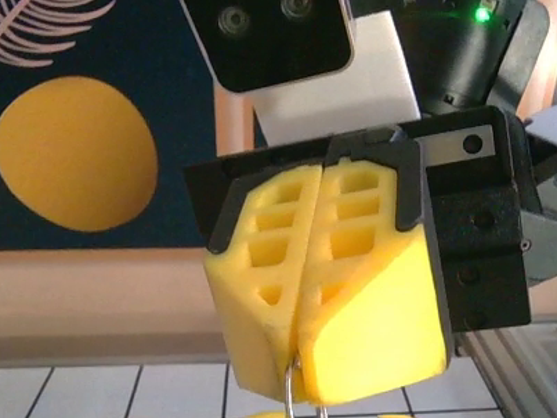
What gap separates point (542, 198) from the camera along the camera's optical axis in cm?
24.6

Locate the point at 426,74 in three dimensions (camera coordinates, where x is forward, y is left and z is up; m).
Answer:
(0.217, -0.059, 0.054)

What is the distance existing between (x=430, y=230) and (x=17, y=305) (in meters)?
0.701

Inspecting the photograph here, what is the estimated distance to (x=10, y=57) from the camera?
0.597 metres

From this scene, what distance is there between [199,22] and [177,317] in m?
0.609

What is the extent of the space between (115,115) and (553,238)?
0.504 m

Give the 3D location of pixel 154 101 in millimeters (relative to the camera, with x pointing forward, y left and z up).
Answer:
(620, 135, 116)

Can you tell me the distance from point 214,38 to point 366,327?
0.096 metres

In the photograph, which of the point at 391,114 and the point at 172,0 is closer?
the point at 391,114

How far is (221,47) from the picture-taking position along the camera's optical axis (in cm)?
15.9

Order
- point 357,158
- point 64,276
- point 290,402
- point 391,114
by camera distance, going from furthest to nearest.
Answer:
point 64,276
point 391,114
point 357,158
point 290,402

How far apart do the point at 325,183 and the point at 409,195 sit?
0.083 feet

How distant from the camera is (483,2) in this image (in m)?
0.209

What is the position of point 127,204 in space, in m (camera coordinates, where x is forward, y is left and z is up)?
(0.664, 0.176, 0.005)

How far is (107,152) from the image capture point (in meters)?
0.640

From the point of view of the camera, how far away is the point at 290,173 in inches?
5.86

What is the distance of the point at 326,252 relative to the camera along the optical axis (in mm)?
114

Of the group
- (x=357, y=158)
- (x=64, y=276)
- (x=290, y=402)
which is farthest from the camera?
(x=64, y=276)

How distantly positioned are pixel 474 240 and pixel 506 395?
511mm

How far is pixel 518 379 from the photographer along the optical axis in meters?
0.614

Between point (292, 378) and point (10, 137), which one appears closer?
point (292, 378)

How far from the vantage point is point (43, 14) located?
582 millimetres

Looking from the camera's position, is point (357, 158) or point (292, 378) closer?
point (292, 378)
